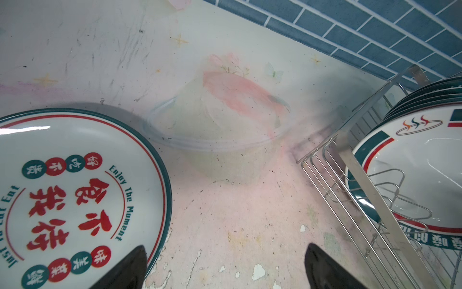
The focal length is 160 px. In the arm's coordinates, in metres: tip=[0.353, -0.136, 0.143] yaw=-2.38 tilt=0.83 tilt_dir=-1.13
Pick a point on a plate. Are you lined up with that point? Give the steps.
Plate: pixel (85, 195)
Where the gripper would land if lowered straight down: (189, 230)
Gap right in the picture ~ -0.116 m
Gap up in the picture ~ 0.038 m
Picture right, in the arm's axes = (cos(yaw), sin(yaw)) = (cos(-2.38), sin(-2.38)) = (-0.724, -0.690)
Picture up, in the arm's axes = (-sin(yaw), cos(yaw)) = (0.690, -0.724)
Move = gap right * picture right + gap up * picture up = -0.116 * (-0.724, -0.690) + 0.038 * (0.690, -0.724) = (0.110, 0.053) m
Goal = tip + move = (0.353, -0.136) + (0.110, 0.053) = (0.463, -0.083) m
Length of the move = sqrt(0.110**2 + 0.053**2) = 0.122 m
Lined up (within 0.02 m)? 0.122 >= 0.02, so no
